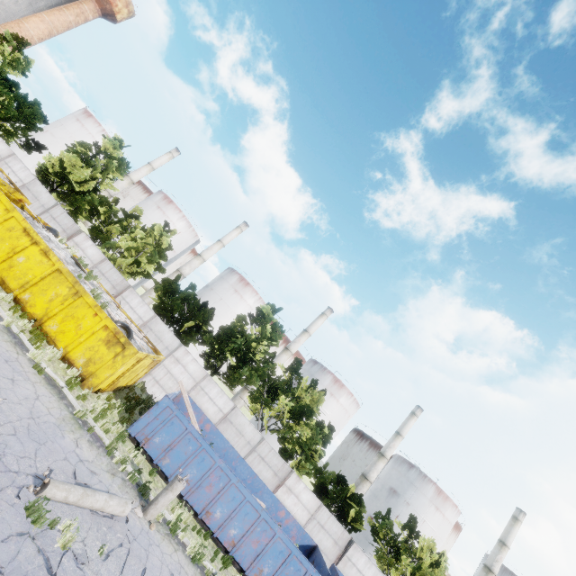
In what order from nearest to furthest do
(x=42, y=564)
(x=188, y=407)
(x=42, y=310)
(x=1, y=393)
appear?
(x=42, y=564), (x=1, y=393), (x=42, y=310), (x=188, y=407)

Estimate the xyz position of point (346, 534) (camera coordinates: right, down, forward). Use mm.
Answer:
(3915, 16346, 19125)

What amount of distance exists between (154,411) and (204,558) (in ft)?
19.1

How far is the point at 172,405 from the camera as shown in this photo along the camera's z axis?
13.3m

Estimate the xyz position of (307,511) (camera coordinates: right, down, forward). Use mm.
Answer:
(1284, 14840, 19109)

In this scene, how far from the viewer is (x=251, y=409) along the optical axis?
24.5 m

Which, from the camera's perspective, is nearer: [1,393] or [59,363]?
[1,393]

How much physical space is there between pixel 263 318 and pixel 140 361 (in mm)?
11882

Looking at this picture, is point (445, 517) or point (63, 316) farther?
point (445, 517)

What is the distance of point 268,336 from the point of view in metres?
24.5

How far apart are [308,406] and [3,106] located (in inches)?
1488

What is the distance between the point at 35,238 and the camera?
14109 mm

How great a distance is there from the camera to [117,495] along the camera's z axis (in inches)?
366

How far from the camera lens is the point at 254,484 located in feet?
54.7

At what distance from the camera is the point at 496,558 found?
48.0m

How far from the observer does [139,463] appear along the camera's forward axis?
38.7 ft

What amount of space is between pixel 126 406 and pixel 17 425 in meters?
6.77

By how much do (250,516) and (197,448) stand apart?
12.2 ft

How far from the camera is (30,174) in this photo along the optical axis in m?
22.5

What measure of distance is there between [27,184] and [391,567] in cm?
4019

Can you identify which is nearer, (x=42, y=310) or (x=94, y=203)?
(x=42, y=310)

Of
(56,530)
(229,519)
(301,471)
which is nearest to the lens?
(56,530)

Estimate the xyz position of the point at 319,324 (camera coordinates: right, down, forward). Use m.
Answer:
(5.75, 6.75, 53.31)
